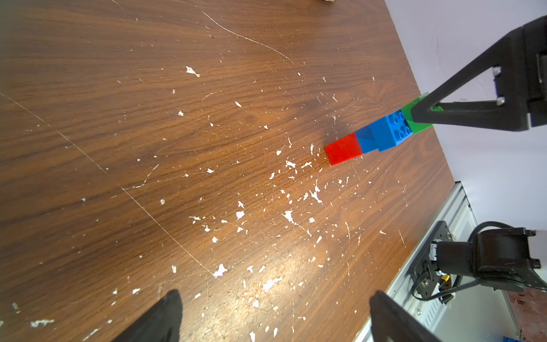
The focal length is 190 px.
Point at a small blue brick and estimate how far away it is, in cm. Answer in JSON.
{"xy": [392, 130], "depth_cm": 20.7}
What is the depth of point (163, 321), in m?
0.08
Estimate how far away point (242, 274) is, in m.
0.21
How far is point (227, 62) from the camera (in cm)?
25.3
